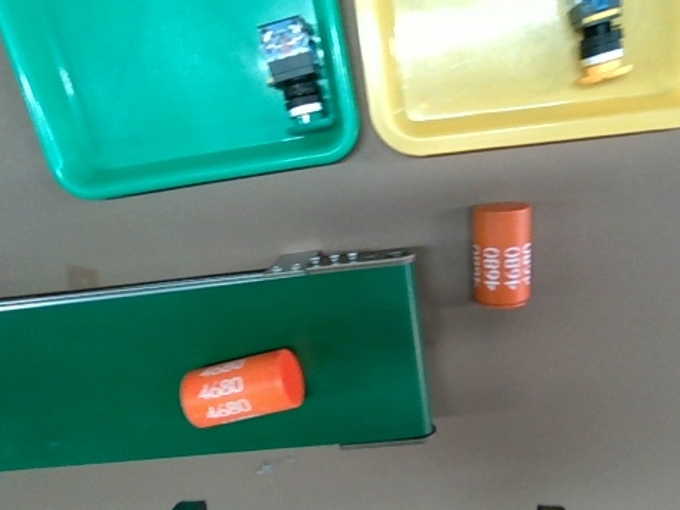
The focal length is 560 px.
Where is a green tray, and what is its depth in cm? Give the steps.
Pixel: (140, 69)
Opposite edges: (21, 86), (343, 37)
Apparent span = √((343 − 21)² + (86 − 37)²) = 326 px
True span ≈ 25.1 cm
Distance = focal length × true span ÷ apparent span = 560 × 25.1 ÷ 326 = 43.1 cm
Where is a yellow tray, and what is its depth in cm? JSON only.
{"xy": [470, 48], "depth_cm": 42.3}
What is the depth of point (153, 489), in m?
0.58
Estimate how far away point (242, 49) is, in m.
0.43
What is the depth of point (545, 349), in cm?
51.0
